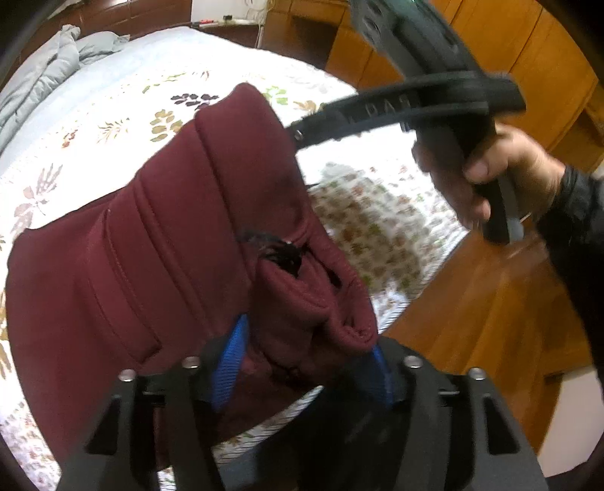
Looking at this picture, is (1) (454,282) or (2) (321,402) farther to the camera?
(1) (454,282)

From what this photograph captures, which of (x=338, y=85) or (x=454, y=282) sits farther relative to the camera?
(x=454, y=282)

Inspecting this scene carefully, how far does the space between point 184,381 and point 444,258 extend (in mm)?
308

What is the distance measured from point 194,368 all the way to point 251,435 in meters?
0.13

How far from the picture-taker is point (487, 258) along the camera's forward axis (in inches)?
38.81

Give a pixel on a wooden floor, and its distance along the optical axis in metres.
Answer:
[472,321], 0.778 metres

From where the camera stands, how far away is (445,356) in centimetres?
68.9

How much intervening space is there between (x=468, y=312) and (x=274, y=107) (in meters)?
1.03

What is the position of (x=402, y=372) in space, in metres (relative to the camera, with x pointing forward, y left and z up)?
(0.071, -0.037, -0.042)

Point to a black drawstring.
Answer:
(276, 253)

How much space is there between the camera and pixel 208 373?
7.1 cm

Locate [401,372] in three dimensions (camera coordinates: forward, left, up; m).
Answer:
(0.071, -0.037, -0.042)

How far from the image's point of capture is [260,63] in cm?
39.0

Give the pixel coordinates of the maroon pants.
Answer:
(132, 264)

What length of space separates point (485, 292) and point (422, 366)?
1.19 meters

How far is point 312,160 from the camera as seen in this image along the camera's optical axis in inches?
9.72

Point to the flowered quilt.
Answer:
(94,113)

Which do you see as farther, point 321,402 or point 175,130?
point 175,130

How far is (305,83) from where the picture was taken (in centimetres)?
36.2

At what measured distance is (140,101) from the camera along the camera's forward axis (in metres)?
0.28

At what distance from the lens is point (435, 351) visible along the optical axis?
2.263 feet
